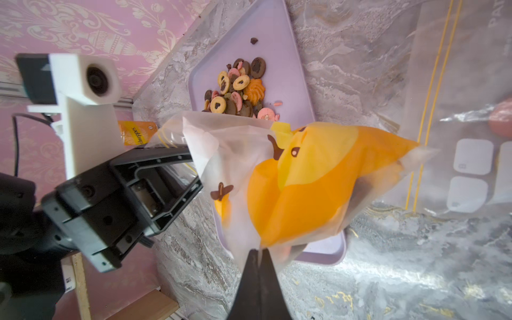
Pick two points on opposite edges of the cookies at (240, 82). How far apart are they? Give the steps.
True span ≈ 3.1 cm
Endpoints: (233, 88), (249, 76)
Span in pixels = √((249 - 233)² + (88 - 76)²) = 20 px
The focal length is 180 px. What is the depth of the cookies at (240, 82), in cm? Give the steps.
Distance = focal length · true span / span in pixels = 180 · 3.1 / 20 = 27.9 cm
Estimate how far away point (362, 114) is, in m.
0.215
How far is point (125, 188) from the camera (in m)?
0.135
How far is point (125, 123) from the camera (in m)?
0.497
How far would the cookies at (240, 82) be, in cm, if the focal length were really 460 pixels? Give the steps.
Distance = focal length · true span / span in pixels = 460 · 3.1 / 20 = 71.3 cm
